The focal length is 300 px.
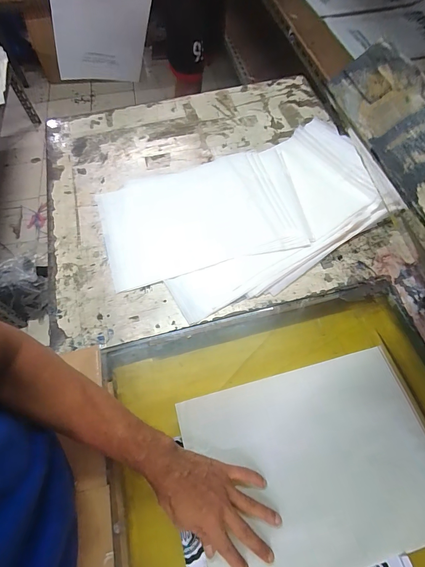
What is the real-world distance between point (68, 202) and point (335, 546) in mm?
745

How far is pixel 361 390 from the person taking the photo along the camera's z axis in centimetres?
46.7

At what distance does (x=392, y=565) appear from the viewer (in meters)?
0.376

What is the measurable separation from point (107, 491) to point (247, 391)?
24.0cm

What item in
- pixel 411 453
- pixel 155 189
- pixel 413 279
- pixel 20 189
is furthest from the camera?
pixel 20 189

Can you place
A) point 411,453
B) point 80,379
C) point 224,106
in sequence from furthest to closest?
point 224,106
point 411,453
point 80,379

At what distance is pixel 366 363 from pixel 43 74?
2.574 metres

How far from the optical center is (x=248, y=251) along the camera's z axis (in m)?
0.578

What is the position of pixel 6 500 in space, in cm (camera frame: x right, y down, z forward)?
(-16.0, 16.8, 23.4)

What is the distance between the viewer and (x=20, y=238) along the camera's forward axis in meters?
1.549

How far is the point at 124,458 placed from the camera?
1.184 feet

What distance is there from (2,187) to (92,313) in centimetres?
156.2

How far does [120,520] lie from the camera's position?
0.406 m

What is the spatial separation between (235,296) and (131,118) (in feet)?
1.852

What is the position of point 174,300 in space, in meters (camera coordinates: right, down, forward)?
(-0.069, 0.032, 0.551)

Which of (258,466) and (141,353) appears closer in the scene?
(258,466)

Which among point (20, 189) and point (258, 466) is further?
point (20, 189)

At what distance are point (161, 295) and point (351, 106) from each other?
45.7cm

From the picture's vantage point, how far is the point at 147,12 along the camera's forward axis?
32.88 inches

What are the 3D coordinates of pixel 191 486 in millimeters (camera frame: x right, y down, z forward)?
(-26, 250, 372)

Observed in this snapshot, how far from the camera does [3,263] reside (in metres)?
1.221

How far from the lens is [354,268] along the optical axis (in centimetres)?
57.0

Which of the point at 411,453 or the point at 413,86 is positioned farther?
the point at 411,453
